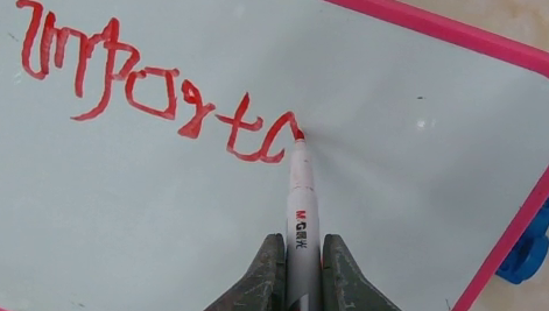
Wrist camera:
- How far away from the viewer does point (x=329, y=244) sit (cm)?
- Somewhere near 13.0 cm.
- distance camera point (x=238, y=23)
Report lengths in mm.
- It's roughly 179 mm from the lens.
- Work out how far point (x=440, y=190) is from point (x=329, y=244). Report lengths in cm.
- My estimate is 7.6 cm.
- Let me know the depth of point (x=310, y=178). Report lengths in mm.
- It's about 164 mm away.
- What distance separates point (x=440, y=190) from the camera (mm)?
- Approximately 188 mm.
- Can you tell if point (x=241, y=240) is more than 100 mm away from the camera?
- Yes
